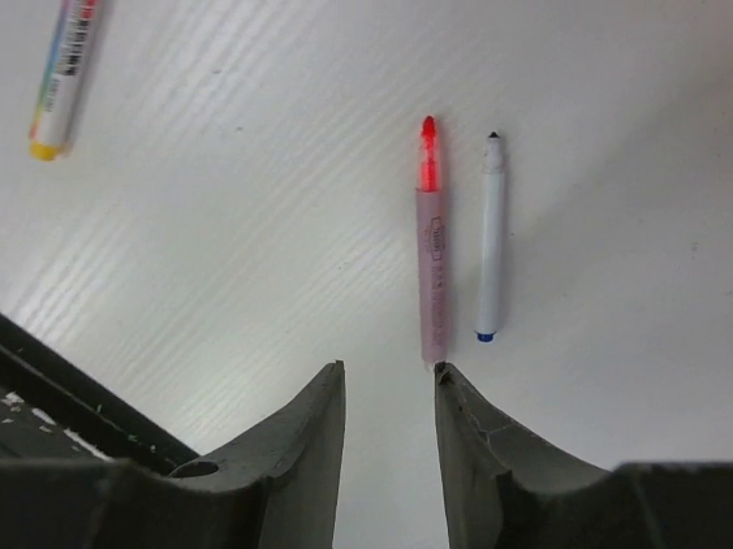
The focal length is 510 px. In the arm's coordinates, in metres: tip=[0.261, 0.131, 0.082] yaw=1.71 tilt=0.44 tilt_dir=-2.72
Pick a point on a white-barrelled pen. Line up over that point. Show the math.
White-barrelled pen: pixel (492, 165)
Spot straight below the gripper: (412, 277)
Offset right in the picture ≈ 0.028 m
Offset up in the picture ≈ 0.048 m
Picture right, in the arm's axes = (cos(yaw), sin(yaw)) = (cos(1.71), sin(1.71)) = (-0.139, 0.990)
Picture up, in the arm's axes = (-sin(yaw), cos(yaw)) = (-0.990, -0.139)
Move = offset right × picture right + offset up × picture up = 0.028 × (-0.139, 0.990) + 0.048 × (-0.990, -0.139) = (-0.051, 0.021) m
New position = tip + move = (0.261, 0.131) + (-0.051, 0.021) = (0.210, 0.152) m
Distance to move = √((-0.051)² + 0.021²) = 0.055 m
Lined up before the move (within 0.02 m)? 0.055 ≥ 0.02, so no
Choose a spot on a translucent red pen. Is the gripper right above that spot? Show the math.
Translucent red pen: pixel (428, 191)
Spot straight below the gripper: (412, 277)
Offset right in the picture ≈ 0.006 m
Offset up in the picture ≈ 0.038 m
Picture right, in the arm's axes = (cos(yaw), sin(yaw)) = (cos(1.71), sin(1.71)) = (-0.139, 0.990)
Picture up, in the arm's axes = (-sin(yaw), cos(yaw)) = (-0.990, -0.139)
Move = offset right × picture right + offset up × picture up = 0.006 × (-0.139, 0.990) + 0.038 × (-0.990, -0.139) = (-0.038, 0.001) m
New position = tip + move = (0.261, 0.131) + (-0.038, 0.001) = (0.223, 0.132) m
Distance to move = √((-0.038)² + 0.001²) = 0.038 m
Lined up (within 0.02 m)? 0.038 ≥ 0.02, so no
